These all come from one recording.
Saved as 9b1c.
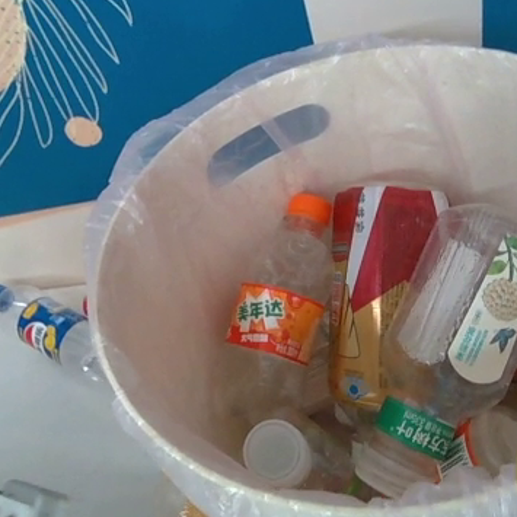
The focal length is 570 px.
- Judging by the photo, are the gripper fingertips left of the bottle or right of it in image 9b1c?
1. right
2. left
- 2. left
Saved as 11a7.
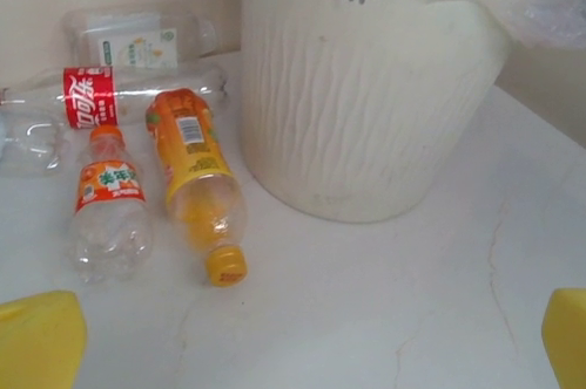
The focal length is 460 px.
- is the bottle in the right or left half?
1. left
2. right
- 1. left
